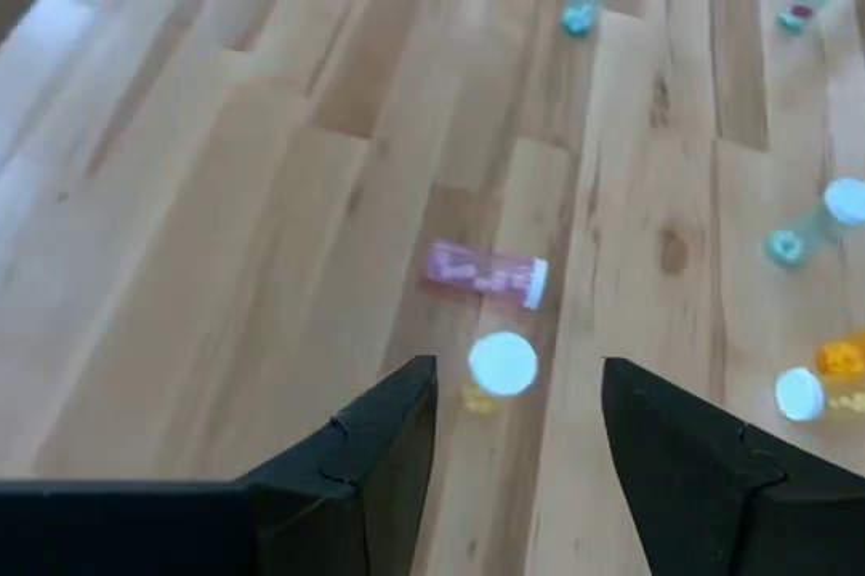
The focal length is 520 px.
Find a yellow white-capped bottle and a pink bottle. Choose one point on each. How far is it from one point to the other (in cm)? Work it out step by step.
Yellow white-capped bottle: at (502, 365), depth ≈ 21.1 cm
Pink bottle: at (482, 272), depth ≈ 29.0 cm
Difference across the image ≈ 4.1 cm
Depth difference = 29.0 - 21.1 = 7.9 cm
Straight-line distance = √(difference across the image² + depth difference²) = √(4.1² + 7.9²) = 8.9 cm
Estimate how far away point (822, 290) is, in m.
0.324
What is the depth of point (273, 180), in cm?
29.9
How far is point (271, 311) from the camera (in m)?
0.270
